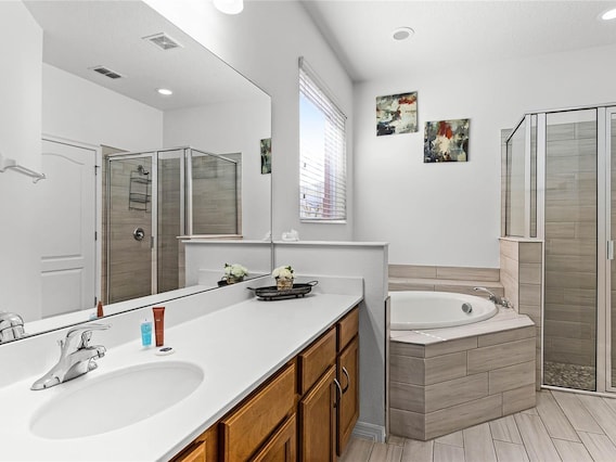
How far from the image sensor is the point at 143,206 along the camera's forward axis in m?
1.35

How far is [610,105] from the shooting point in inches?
99.8

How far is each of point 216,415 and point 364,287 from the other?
4.35 ft

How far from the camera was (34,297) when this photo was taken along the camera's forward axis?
104 cm

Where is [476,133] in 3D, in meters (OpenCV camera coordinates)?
(1.57, -0.90, 3.46)

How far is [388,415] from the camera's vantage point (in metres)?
2.05

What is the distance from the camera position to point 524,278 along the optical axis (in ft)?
8.69

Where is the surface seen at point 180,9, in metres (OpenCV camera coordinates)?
(-0.51, -0.88, 1.53)

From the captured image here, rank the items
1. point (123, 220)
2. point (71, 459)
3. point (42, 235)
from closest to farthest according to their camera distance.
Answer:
point (71, 459)
point (42, 235)
point (123, 220)

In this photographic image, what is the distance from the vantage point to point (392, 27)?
2858mm

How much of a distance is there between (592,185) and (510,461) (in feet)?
6.34

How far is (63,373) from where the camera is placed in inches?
37.4

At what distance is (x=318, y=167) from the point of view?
2985mm

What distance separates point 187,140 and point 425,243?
2706mm

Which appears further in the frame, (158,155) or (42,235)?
(158,155)

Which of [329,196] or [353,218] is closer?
[329,196]

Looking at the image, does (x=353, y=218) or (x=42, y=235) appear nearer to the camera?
(x=42, y=235)

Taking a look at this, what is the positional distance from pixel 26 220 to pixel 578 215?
311 cm

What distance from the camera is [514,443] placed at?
77.0 inches

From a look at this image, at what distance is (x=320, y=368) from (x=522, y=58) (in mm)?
3368

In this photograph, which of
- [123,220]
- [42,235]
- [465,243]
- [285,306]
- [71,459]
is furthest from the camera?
[465,243]

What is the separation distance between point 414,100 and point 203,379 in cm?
341

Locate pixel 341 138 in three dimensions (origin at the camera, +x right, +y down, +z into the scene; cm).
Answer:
(32, -87, 355)
